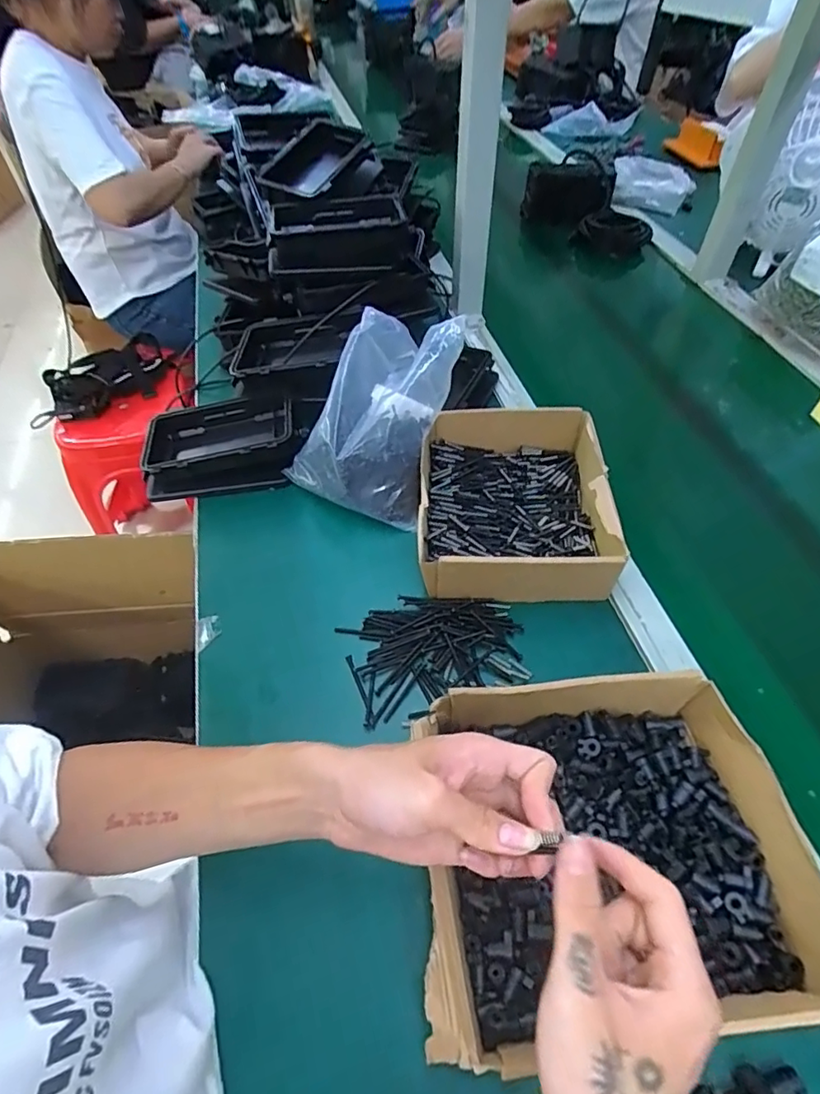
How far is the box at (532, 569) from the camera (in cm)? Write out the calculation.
Endpoints: (416, 529), (623, 529)
True size ≈ 21.6 cm
Size in the image = 623 - 416 = 207 px
Focal length ≈ 550 px
Distance from the camera = focal length * true size / size in the image = 550 * 21.6 / 207 = 57.4 cm
